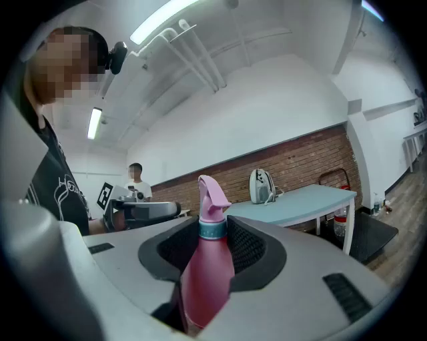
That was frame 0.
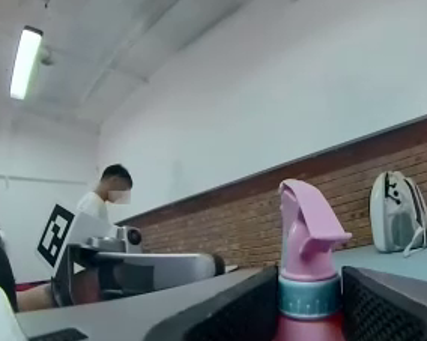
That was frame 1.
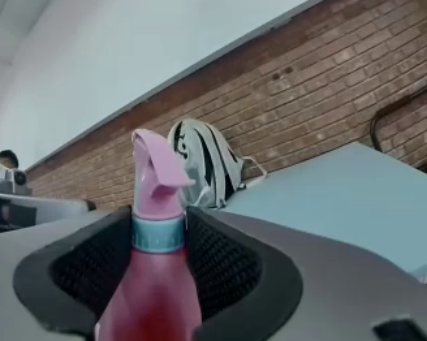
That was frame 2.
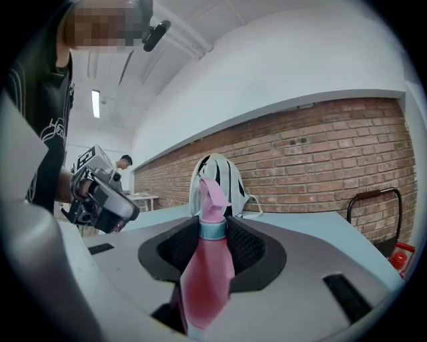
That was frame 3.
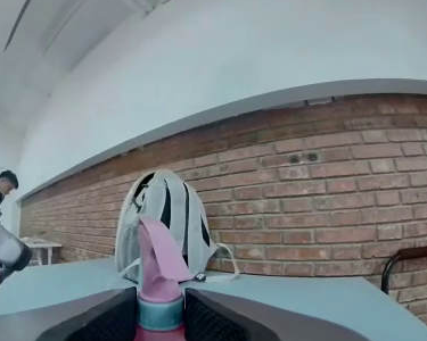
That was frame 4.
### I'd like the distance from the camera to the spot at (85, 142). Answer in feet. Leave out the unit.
3.6

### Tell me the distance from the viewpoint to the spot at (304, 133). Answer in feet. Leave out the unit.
2.4

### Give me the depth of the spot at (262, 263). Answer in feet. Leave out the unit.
2.1

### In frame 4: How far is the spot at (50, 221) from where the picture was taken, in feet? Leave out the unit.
4.3

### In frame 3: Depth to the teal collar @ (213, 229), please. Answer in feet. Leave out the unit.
0.3

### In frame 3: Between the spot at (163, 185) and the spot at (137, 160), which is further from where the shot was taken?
spot at (137, 160)

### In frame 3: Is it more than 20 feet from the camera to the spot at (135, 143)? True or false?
False.

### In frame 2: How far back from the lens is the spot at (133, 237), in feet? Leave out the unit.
0.4

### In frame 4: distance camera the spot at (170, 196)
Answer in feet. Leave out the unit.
1.7

